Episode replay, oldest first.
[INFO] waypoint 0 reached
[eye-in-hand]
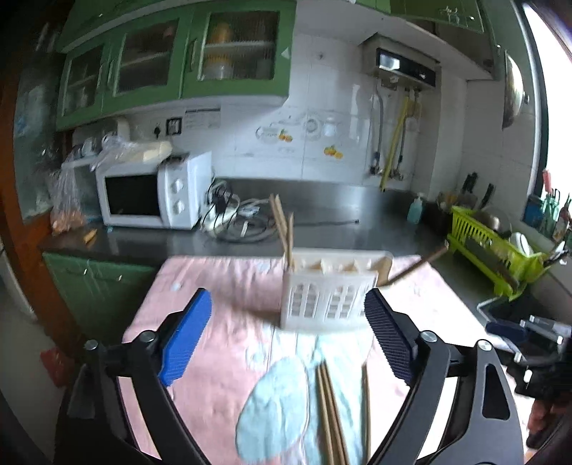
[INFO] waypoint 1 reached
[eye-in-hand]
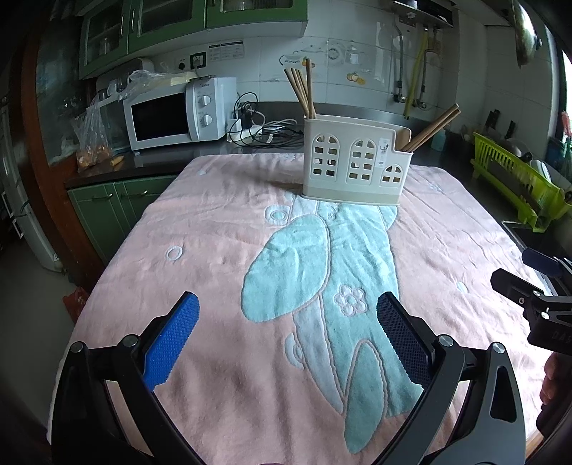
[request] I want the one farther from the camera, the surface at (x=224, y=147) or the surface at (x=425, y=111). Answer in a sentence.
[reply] The surface at (x=425, y=111) is the farther one.
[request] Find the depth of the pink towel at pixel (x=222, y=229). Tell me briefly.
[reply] About 31.5 cm from the camera.
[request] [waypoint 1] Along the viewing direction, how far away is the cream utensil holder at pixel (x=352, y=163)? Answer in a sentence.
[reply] I'd say 34.3 cm.
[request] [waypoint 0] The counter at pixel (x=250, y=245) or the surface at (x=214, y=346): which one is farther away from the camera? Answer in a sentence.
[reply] The counter at pixel (x=250, y=245) lies farther out.
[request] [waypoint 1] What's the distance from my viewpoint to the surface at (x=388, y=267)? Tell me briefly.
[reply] 26.4 cm from the camera.
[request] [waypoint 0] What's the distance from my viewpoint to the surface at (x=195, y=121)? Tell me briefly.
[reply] Depth: 88.1 cm.
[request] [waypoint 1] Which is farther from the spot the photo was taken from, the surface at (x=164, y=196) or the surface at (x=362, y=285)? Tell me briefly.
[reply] The surface at (x=164, y=196), I'd say.
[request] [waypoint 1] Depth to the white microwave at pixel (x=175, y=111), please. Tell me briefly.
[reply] 65.4 cm or so.
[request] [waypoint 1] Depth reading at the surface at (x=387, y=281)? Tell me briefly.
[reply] Depth: 24.5 cm.
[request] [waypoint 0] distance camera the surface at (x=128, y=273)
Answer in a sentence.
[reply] It's about 58.0 cm away.
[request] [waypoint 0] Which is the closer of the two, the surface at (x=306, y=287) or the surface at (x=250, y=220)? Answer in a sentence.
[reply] The surface at (x=306, y=287) is closer to the camera.
